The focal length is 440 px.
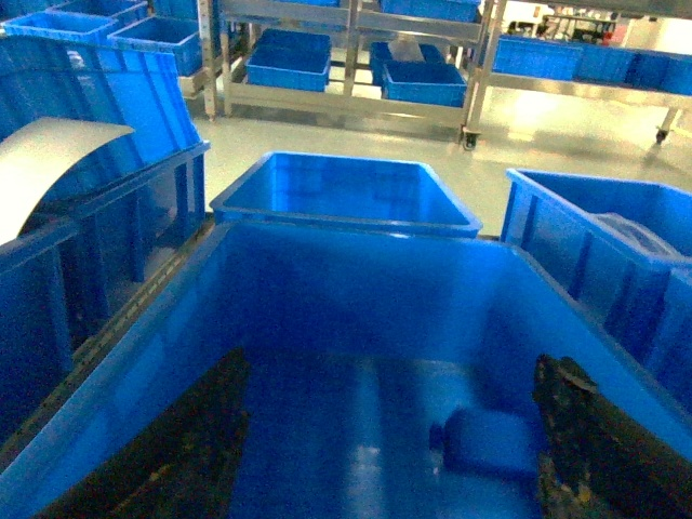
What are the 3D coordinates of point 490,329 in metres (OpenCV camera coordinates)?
(0.150, 0.066, 0.488)

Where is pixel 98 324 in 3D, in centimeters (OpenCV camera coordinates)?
(-30.1, 6.5, 51.1)

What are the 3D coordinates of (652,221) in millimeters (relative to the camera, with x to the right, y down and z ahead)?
(623, -103, 912)

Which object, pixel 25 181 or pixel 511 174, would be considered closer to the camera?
pixel 25 181

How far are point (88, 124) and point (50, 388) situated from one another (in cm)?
26.3

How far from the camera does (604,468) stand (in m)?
0.073

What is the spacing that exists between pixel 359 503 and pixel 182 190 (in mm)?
606

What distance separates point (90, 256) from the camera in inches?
18.97

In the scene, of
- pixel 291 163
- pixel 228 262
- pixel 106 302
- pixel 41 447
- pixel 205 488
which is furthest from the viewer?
pixel 291 163

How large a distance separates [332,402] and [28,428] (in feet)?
0.883

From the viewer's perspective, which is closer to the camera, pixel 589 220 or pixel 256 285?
pixel 256 285

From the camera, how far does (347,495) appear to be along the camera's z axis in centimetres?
35.8

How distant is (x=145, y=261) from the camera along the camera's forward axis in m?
0.641

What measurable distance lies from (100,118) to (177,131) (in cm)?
22.4

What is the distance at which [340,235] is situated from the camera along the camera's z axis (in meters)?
0.465

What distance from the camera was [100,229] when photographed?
19.72 inches

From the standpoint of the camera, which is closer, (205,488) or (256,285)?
(205,488)

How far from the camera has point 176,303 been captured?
30.1cm

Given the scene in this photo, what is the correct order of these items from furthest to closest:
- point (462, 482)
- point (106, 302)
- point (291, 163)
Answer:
1. point (291, 163)
2. point (106, 302)
3. point (462, 482)

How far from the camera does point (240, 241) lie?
458mm

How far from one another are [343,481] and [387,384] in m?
0.132

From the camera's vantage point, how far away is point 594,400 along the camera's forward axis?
79mm

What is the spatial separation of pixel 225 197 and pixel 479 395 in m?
0.381
